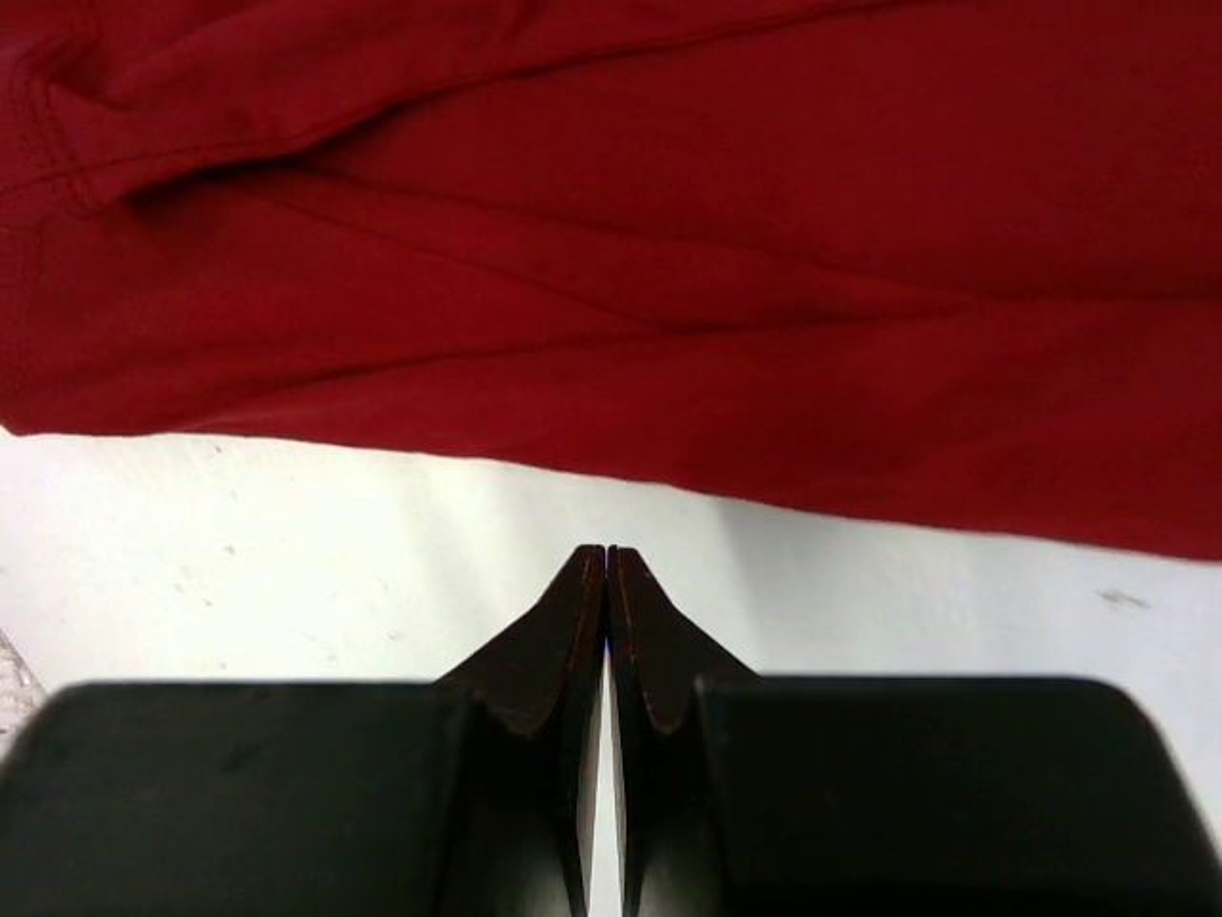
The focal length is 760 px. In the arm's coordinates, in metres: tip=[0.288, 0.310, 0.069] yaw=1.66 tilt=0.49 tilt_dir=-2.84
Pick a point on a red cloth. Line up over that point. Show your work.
Red cloth: pixel (833, 256)
Going straight down, the gripper lands at: (630, 457)
Offset right in the image ≈ 0.047 m
Offset up in the image ≈ 0.052 m
Image right, in the arm's axes = (cos(yaw), sin(yaw)) = (cos(1.66), sin(1.66)) = (-0.089, 0.996)
Image up, in the arm's axes = (-sin(yaw), cos(yaw)) = (-0.996, -0.089)
Move = offset right × image right + offset up × image up = 0.047 × (-0.089, 0.996) + 0.052 × (-0.996, -0.089) = (-0.056, 0.042) m
New position = tip + move = (0.288, 0.310) + (-0.056, 0.042) = (0.232, 0.352) m
Distance to move = √((-0.056)² + 0.042²) = 0.070 m
Lined up before the move (within 0.02 m)? 0.070 ≥ 0.02, so no
